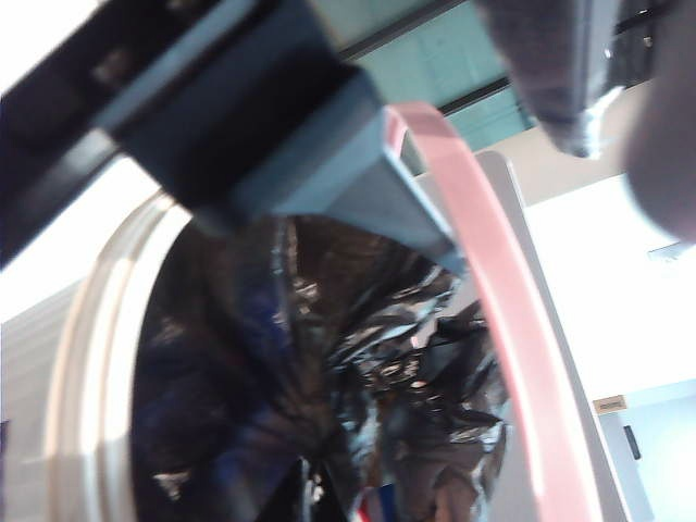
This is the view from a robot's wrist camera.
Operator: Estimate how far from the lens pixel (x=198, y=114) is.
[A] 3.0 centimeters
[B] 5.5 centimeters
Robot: [B]
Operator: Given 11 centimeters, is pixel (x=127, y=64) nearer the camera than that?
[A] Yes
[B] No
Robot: [A]
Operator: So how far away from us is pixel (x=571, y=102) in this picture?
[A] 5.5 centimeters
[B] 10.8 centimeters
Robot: [B]
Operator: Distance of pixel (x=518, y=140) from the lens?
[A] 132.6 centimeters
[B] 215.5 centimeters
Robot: [B]
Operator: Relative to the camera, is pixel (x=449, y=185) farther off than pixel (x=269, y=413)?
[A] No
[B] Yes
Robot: [A]
